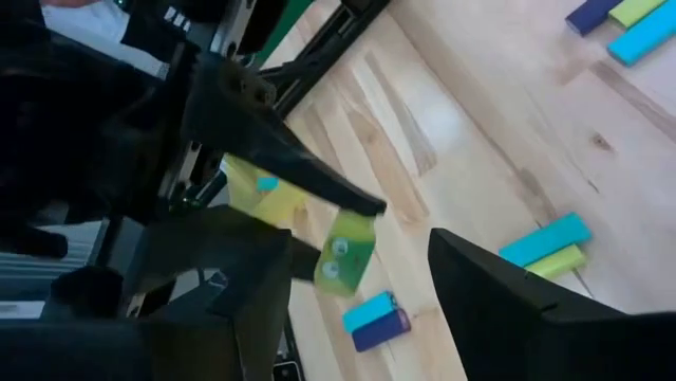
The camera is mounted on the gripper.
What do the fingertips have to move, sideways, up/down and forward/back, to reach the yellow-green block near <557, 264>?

right by 0.176 meters, down by 0.106 meters, forward by 0.152 meters

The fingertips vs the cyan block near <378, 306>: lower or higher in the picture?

higher

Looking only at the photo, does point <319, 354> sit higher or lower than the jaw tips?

lower

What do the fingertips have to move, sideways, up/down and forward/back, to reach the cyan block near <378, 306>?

right by 0.039 meters, down by 0.220 meters, forward by 0.237 meters

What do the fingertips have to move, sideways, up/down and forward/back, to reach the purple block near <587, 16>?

right by 0.229 meters, up by 0.094 meters, forward by 0.265 meters

